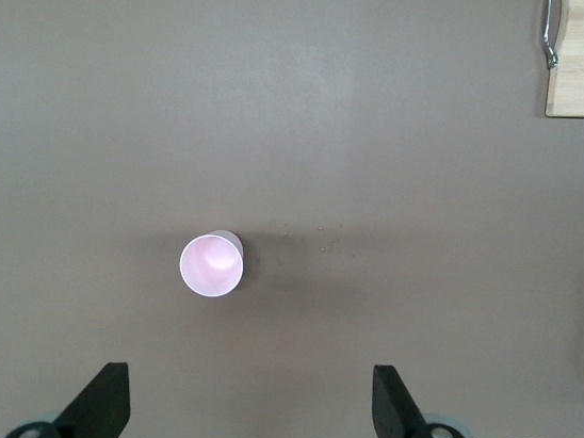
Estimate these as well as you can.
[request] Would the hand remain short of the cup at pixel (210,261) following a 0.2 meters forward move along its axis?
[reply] yes
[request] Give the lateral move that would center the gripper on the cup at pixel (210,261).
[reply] left: 3.3 inches
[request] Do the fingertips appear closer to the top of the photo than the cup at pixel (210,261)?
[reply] no
